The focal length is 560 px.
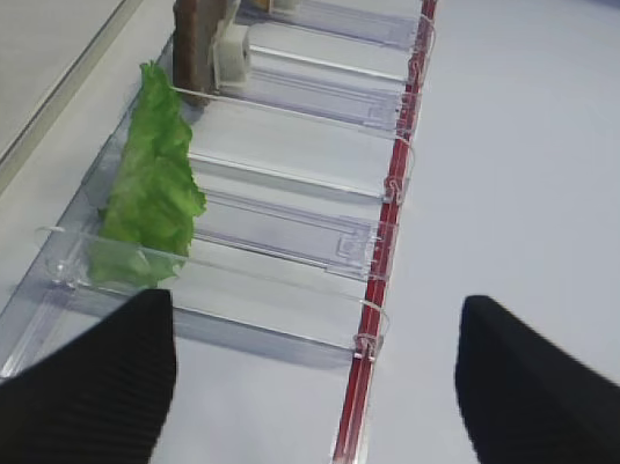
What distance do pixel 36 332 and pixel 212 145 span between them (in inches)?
6.06

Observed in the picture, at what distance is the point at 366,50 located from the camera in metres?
0.442

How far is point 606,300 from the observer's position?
1.082 feet

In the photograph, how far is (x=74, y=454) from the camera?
78 mm

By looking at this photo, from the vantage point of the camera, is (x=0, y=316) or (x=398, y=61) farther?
(x=398, y=61)

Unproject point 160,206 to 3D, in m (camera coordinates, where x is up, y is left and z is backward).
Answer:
(0.012, 0.071, -0.270)

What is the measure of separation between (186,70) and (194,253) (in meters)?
0.108

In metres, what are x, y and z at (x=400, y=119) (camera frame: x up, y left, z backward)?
(0.081, -0.065, -0.401)

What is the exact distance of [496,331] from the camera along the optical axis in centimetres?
10.0

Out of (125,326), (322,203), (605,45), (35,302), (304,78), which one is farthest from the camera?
(605,45)

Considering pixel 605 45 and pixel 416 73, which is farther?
pixel 605 45

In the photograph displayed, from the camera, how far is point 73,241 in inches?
12.72

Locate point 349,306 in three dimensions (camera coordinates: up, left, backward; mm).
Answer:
(-41, -22, -316)

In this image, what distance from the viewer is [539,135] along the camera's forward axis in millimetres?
401

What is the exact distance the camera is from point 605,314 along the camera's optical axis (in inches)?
12.77

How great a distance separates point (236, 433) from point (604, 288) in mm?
225

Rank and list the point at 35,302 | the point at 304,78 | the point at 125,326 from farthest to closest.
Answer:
1. the point at 304,78
2. the point at 35,302
3. the point at 125,326

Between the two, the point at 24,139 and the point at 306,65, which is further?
the point at 306,65

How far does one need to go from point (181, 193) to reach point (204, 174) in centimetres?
10.4

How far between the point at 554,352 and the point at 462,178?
0.962 feet

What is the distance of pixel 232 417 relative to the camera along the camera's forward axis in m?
0.279

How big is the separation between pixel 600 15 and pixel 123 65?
407mm

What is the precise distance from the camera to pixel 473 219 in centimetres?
35.5
